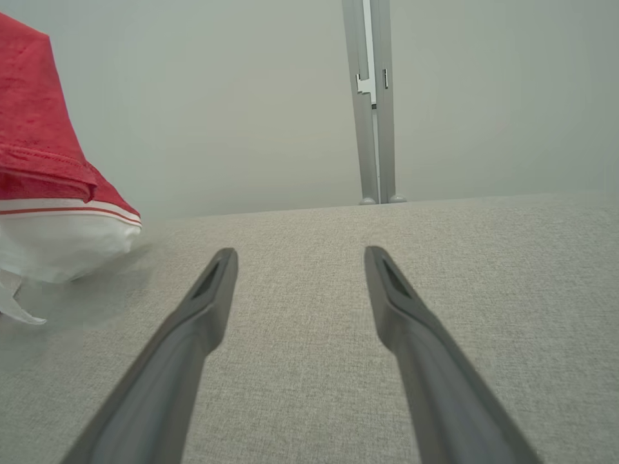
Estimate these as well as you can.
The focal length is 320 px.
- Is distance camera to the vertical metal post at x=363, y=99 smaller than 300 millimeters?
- No
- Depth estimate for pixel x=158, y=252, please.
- Depth: 405 millimeters.
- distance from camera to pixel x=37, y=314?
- Around 332 millimeters.
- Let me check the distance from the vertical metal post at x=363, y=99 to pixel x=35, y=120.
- The distance is about 548 millimeters.
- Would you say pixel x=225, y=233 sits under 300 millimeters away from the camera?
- No
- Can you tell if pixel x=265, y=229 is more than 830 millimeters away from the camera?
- No
